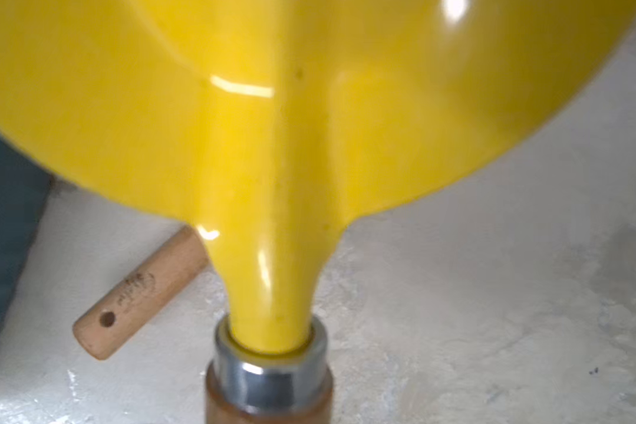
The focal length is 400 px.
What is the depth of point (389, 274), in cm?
21.5
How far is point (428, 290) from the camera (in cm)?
21.5
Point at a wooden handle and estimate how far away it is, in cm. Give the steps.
Position in the image: (145, 291)
Opposite edges: (127, 276), (158, 311)
Size in pixels = √((158 - 127)² + (311 - 276)²) = 47 px
Real size ≈ 2.1 cm
Distance = focal length × real size / size in pixels = 400 × 2.1 / 47 = 17.9 cm
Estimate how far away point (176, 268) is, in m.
0.190
